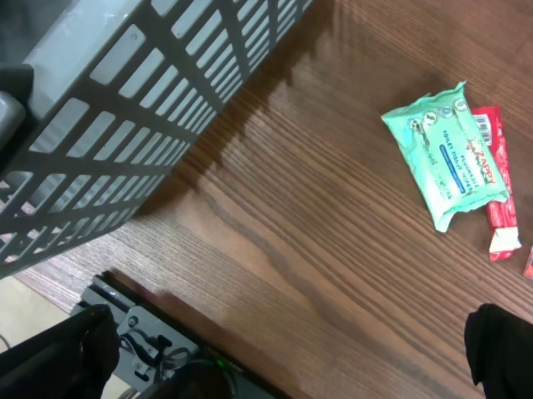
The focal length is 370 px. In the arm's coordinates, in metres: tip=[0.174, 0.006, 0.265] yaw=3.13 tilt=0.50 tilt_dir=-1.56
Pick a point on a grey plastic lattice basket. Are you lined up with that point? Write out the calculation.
Grey plastic lattice basket: pixel (63, 137)
Spot straight below the gripper: (299, 238)
Gap right in the image: about -0.096 m
Gap up in the image: about 0.058 m
Image right, in the arm's axes = (cos(yaw), sin(yaw)) = (cos(3.13), sin(3.13)) = (-1.000, 0.012)
Image up, in the arm's axes = (-sin(yaw), cos(yaw)) = (-0.012, -1.000)
Move = gap right * image right + gap up * image up = -0.096 * (-1.000, 0.012) + 0.058 * (-0.012, -1.000) = (0.095, -0.059) m
Goal = tip + move = (0.174, 0.006) + (0.095, -0.059) = (0.269, -0.053) m
Distance to move = sqrt(0.095^2 + (-0.059)^2) = 0.112 m
Lined up (within 0.02 m)? 0.112 >= 0.02, so no
